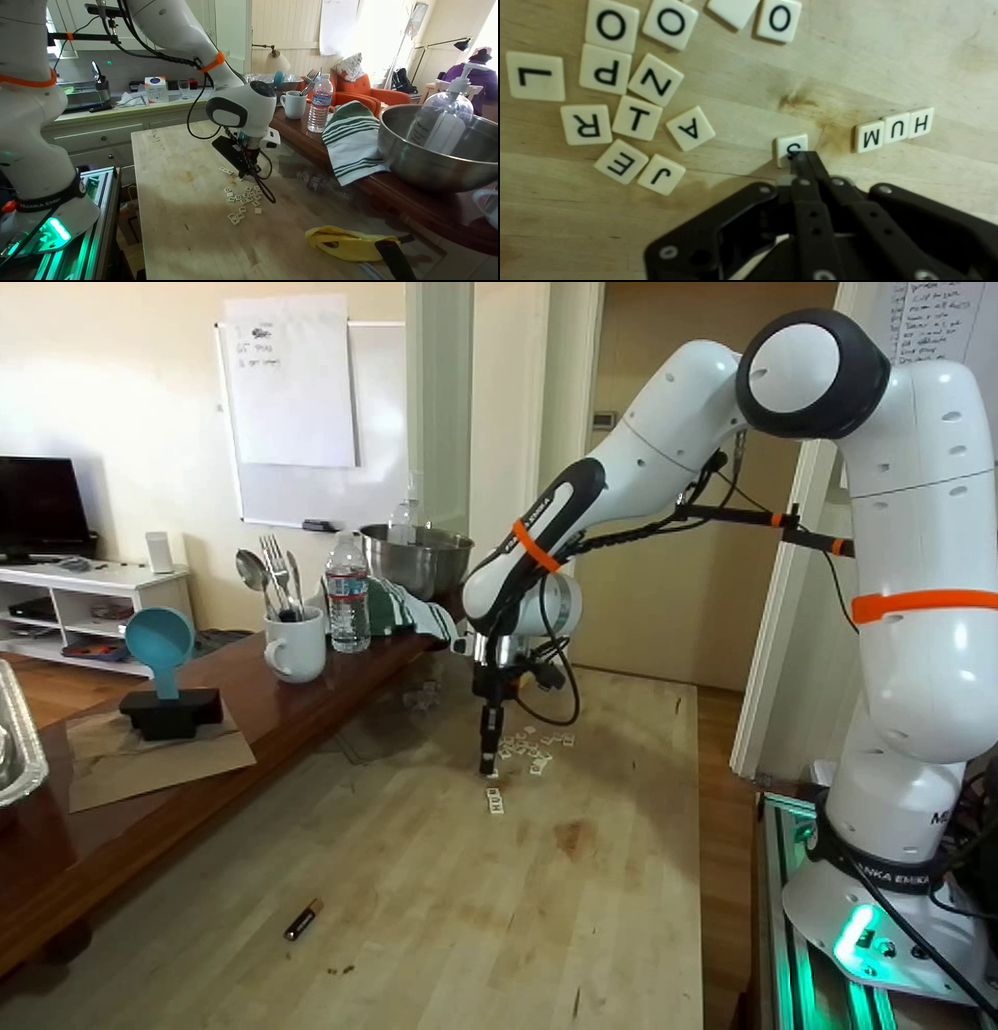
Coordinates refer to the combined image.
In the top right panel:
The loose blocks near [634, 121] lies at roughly 13.3 centimetres from the camera.
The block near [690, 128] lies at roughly 14.3 centimetres from the camera.
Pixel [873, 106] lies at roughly 17.5 centimetres from the camera.
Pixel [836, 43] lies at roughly 15.1 centimetres from the camera.
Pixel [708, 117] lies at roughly 14.8 centimetres from the camera.
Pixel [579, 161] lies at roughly 13.8 centimetres from the camera.
